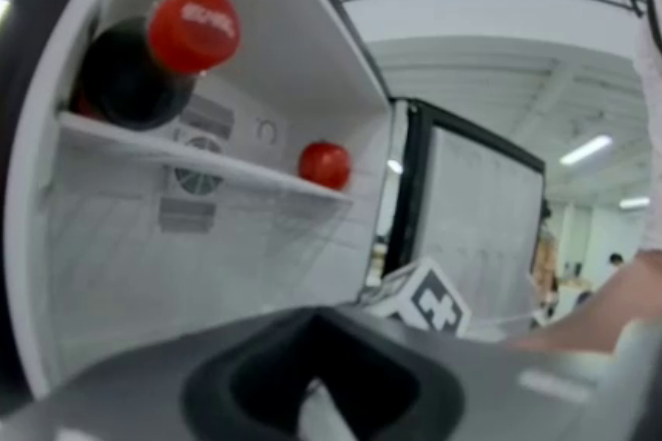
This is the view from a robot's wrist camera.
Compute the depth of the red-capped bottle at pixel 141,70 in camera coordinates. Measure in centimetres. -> 8.0 centimetres.
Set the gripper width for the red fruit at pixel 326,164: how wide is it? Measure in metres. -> 0.072 metres.
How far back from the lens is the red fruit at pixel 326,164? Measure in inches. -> 12.3 inches.
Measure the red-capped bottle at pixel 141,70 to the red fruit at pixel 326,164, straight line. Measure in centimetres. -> 25.1 centimetres.
